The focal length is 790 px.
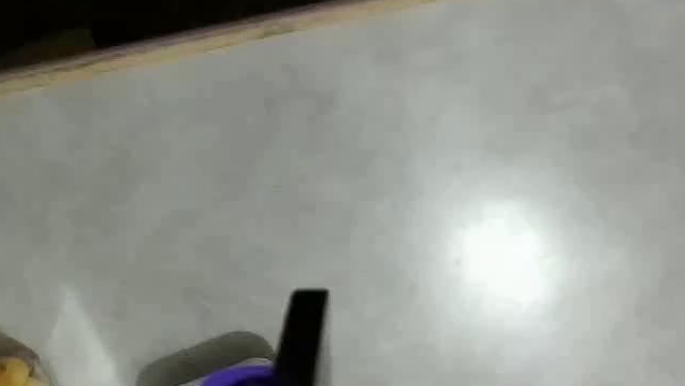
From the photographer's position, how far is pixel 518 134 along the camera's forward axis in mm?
537

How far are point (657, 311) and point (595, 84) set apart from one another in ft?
0.61

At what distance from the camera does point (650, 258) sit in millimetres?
571

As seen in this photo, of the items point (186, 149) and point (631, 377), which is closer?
point (186, 149)

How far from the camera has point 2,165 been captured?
1.752 ft

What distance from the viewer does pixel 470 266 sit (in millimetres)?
566

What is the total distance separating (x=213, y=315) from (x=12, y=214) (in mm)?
149

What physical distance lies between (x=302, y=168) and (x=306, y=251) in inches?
2.39

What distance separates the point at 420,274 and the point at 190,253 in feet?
0.53

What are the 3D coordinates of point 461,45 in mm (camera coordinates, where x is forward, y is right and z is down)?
(517, 78, -96)

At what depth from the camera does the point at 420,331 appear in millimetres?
581

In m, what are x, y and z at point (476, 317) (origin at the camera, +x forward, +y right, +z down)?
(0.579, 0.100, 0.093)

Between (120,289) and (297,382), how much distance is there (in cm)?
46.7

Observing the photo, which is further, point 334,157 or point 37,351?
point 37,351

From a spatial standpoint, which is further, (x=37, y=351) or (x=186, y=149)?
(x=37, y=351)

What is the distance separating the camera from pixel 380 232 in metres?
0.56

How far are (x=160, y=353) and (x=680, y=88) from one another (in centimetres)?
41.4

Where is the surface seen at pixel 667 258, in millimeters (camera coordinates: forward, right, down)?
(571, 243, 49)

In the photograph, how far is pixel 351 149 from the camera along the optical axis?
53.6 cm

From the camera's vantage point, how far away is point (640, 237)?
0.56 m

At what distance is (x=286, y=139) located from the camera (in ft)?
1.75
